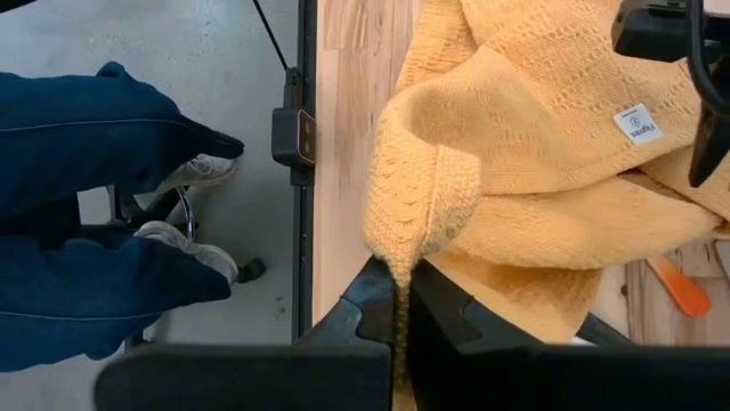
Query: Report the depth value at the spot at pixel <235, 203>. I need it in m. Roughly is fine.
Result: Around 1.13 m.
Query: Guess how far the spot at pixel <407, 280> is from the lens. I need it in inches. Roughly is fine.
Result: Around 3 in.
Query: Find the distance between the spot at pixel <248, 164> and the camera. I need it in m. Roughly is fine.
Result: Around 1.13 m.
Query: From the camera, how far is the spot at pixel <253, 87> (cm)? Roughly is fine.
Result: Around 115 cm.
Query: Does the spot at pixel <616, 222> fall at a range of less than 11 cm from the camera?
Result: No.
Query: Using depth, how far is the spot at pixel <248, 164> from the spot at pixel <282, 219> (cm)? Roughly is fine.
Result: Around 20 cm.
